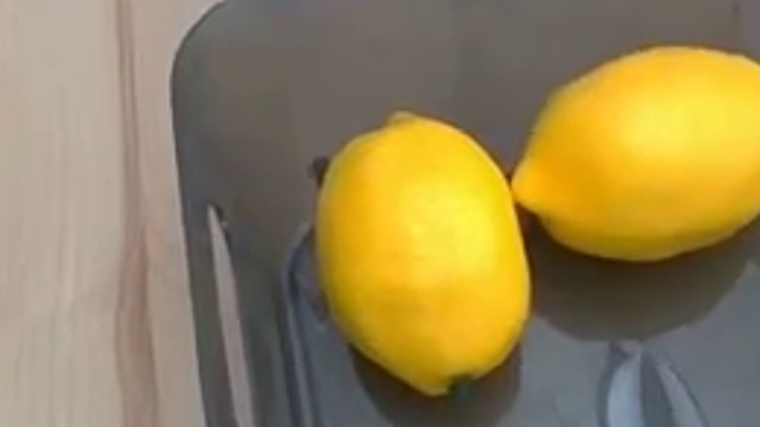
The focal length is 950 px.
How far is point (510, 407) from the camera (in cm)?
24.3
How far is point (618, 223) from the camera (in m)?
0.224
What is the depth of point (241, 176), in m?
0.244
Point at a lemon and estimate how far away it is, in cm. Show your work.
Pixel: (662, 159)
Edges: (629, 57), (684, 248)
Span in pixels = √((684 − 629)² + (248 − 57)²) = 199 px
True span ≈ 4.7 cm
Distance = focal length × true span ÷ span in pixels = 950 × 4.7 ÷ 199 = 22.4 cm
